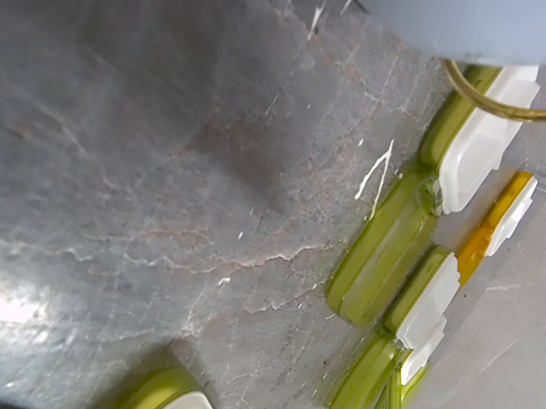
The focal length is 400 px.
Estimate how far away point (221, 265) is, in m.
0.111
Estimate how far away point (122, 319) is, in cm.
9.3
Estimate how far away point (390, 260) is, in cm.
19.1
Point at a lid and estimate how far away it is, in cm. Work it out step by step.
Position in the image: (427, 294)
Endpoints: (397, 339), (453, 255)
Size in the image = √((453 - 397)² + (339 - 255)²) = 101 px
Actual size ≈ 6.6 cm
Depth = focal length · actual size / size in the image = 400 · 6.6 / 101 = 26.1 cm
